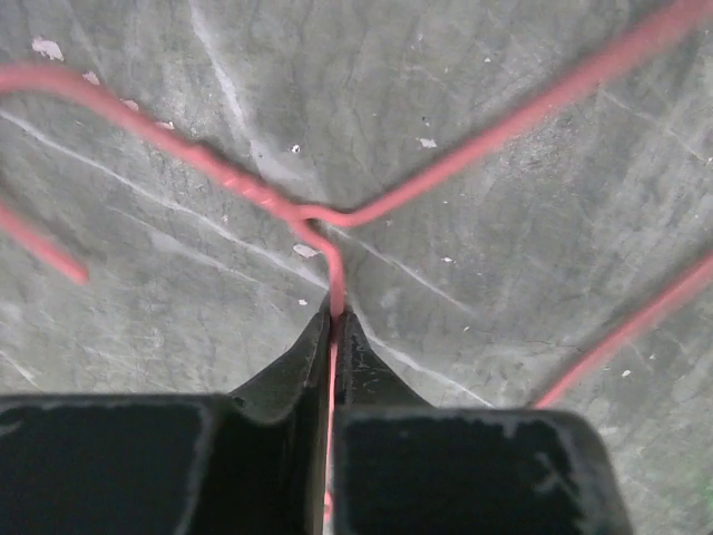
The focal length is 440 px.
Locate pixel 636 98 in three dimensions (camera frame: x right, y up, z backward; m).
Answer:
(0.073, 0.044, -0.112)

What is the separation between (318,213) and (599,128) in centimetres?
8.1

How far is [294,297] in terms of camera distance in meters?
0.146

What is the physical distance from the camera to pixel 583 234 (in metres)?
0.133

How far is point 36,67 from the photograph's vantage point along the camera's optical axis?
0.354 feet

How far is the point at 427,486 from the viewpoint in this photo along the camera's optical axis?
0.036m

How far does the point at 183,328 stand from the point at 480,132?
116mm

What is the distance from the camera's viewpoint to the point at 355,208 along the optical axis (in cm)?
12.8

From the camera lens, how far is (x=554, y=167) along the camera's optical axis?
12.2 cm

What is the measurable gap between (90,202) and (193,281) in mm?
37

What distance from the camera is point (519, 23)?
0.337ft

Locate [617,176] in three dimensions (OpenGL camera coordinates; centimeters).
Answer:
(7.5, 2.7, -12.3)

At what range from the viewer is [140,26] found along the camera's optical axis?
10.3 centimetres

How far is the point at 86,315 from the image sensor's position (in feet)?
0.493

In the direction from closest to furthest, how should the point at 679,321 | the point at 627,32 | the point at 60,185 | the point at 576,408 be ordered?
the point at 627,32
the point at 60,185
the point at 679,321
the point at 576,408

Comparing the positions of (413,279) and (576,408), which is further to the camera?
(576,408)

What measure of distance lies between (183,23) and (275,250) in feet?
0.210

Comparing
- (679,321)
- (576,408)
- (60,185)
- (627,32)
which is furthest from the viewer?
(576,408)

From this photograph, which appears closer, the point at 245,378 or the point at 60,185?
the point at 60,185

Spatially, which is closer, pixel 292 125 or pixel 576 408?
pixel 292 125

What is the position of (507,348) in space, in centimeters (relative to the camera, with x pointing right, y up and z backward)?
(5.5, -2.8, -15.8)

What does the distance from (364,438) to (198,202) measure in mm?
107

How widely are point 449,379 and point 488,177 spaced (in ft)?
0.264
